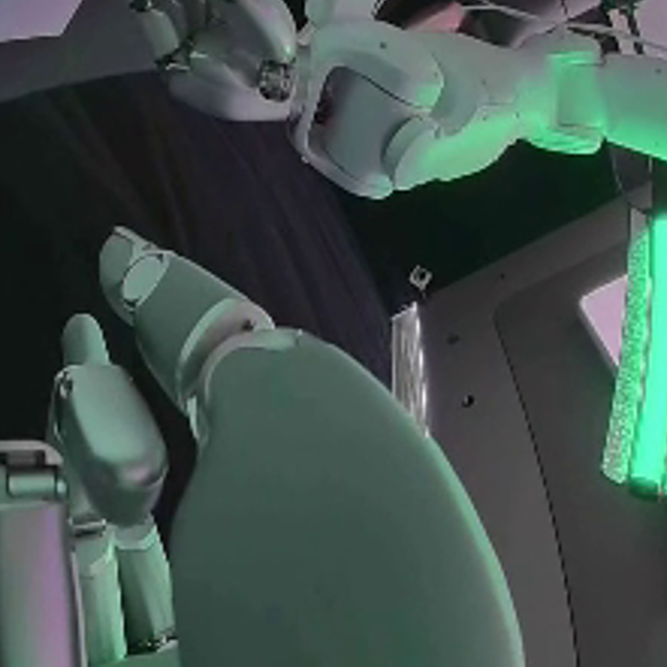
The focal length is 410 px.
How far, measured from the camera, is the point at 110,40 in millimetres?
447

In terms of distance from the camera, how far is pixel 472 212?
10.757 feet

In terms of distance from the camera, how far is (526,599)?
147.1cm

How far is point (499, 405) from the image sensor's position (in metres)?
2.214

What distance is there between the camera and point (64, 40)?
1.158 feet

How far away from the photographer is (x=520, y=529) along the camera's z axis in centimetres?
168.7

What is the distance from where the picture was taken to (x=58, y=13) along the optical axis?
30.0 cm

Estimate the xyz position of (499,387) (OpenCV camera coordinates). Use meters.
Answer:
(0.963, 0.218, 2.316)

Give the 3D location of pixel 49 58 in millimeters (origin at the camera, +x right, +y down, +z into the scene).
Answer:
(-298, -274, 356)

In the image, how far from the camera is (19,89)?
1.140 feet

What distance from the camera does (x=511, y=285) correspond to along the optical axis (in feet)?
9.643

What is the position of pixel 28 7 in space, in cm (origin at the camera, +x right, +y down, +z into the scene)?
(-24.1, -25.2, 25.4)
